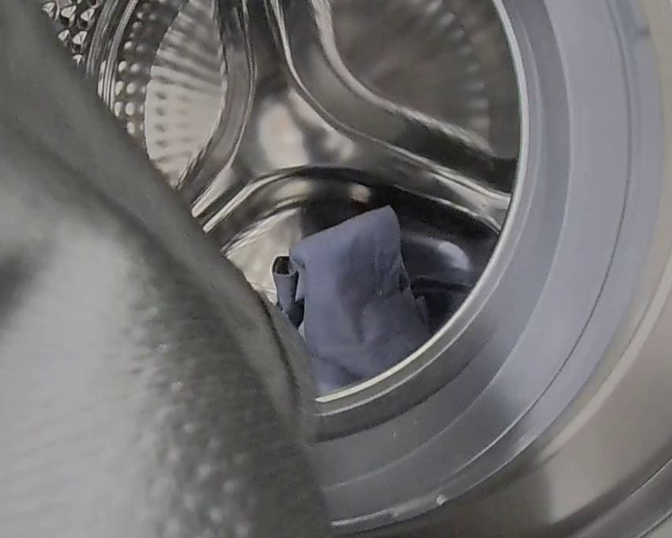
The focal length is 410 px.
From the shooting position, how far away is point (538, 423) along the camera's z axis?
0.386 feet

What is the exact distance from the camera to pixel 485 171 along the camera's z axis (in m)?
0.382

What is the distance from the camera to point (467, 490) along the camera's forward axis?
0.130m

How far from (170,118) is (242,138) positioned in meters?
0.102

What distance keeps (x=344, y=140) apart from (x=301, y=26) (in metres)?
0.112

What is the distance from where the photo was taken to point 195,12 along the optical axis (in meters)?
0.371

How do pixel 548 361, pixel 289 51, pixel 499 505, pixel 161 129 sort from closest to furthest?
pixel 548 361 < pixel 499 505 < pixel 289 51 < pixel 161 129

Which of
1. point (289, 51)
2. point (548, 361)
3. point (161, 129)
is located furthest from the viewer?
point (161, 129)

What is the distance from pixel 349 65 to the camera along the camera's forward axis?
0.357 metres

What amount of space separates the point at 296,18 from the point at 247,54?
0.188 ft

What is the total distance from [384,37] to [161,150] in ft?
0.874

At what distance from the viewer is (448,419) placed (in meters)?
0.133

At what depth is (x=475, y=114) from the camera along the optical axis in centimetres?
37.2

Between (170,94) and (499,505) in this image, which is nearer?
(499,505)

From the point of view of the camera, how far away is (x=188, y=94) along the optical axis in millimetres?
396

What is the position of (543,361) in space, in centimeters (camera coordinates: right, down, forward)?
(5.9, 2.5, 11.2)

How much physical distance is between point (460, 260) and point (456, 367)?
0.869 ft

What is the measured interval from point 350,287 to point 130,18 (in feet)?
1.272

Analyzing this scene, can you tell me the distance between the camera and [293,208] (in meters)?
0.410

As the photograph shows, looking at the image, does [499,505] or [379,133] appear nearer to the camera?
[499,505]

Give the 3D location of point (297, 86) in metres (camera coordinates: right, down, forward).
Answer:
(-0.028, -0.167, 0.358)

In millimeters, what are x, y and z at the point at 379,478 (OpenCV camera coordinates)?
(19, 74, 139)

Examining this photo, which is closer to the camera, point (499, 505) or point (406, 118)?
point (499, 505)
